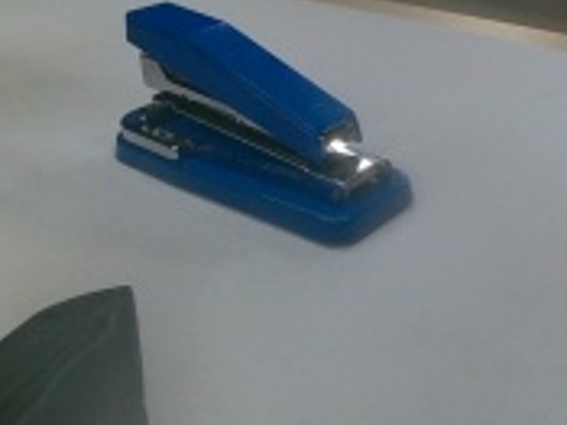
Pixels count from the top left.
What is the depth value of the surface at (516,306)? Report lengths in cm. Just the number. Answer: 21.6
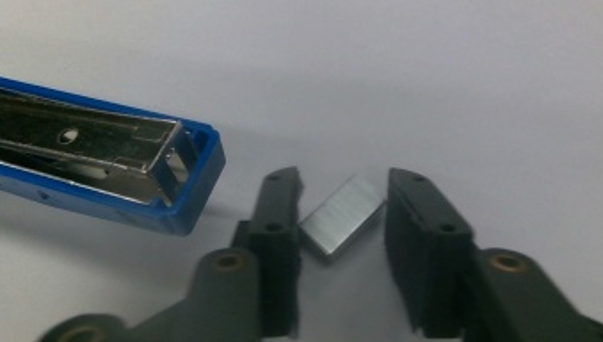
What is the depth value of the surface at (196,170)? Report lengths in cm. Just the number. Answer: 8.3
